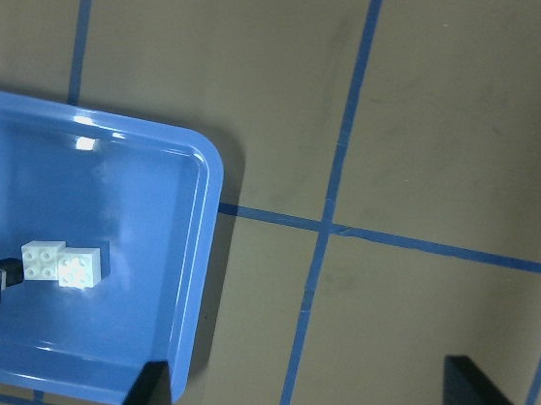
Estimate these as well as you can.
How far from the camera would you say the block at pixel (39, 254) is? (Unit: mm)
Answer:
Roughly 407 mm.
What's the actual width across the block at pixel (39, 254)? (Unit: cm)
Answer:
Roughly 3.2 cm.
